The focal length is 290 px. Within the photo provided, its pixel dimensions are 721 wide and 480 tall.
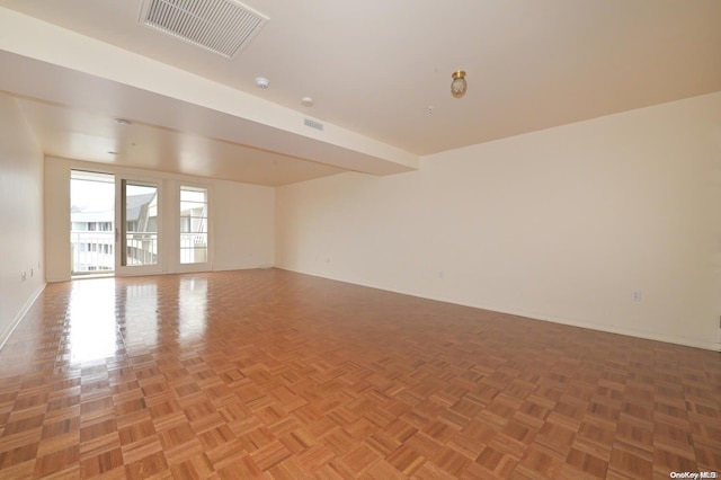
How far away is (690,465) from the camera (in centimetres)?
142

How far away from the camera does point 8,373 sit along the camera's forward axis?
214cm

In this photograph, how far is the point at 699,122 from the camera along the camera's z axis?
2.97 meters

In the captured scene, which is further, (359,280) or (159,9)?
(359,280)

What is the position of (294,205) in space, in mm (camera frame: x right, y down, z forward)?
(-1841, -960, 8164)

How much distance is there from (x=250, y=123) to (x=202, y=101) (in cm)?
49

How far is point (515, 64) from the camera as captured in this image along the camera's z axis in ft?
7.87

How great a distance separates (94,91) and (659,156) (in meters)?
5.50

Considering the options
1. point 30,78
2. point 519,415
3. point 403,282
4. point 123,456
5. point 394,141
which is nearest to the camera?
point 123,456

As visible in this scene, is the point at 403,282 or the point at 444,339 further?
the point at 403,282

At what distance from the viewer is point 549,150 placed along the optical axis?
3.82 metres

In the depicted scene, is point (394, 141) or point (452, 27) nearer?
point (452, 27)

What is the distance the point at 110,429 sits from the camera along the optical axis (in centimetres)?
157

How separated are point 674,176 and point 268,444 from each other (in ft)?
14.6

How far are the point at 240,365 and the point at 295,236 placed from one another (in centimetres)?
594

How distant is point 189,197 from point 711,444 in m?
8.99

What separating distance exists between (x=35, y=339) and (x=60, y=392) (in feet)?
4.68

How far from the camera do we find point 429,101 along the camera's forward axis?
3.05 m

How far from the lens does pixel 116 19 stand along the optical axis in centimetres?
195

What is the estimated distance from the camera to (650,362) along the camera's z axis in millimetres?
2621

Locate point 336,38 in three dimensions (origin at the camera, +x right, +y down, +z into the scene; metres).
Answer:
(-0.17, -1.45, 2.11)

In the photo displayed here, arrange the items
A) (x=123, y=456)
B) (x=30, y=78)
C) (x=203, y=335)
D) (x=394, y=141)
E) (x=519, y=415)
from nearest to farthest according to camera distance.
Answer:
(x=123, y=456) < (x=519, y=415) < (x=30, y=78) < (x=203, y=335) < (x=394, y=141)

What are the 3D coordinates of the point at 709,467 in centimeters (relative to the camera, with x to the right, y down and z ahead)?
(169, 110, 142)
